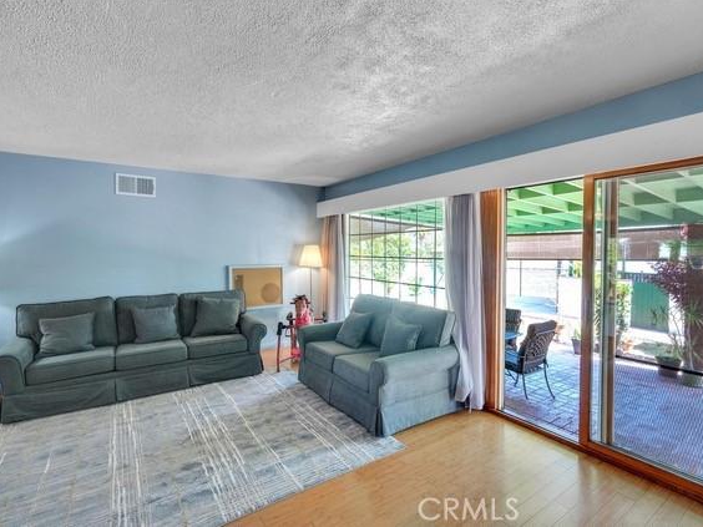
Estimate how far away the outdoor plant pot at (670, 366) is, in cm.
237.7
